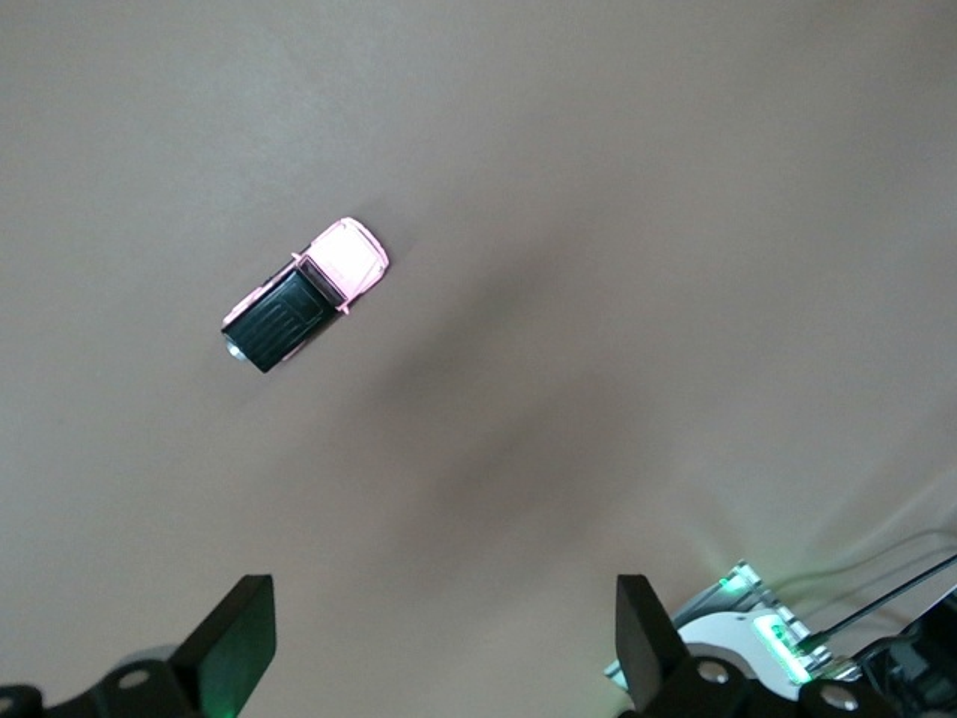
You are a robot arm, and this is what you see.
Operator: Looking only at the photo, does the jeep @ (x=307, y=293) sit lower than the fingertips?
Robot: No
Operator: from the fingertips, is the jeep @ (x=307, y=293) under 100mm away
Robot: No
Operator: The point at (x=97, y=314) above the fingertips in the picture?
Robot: Yes
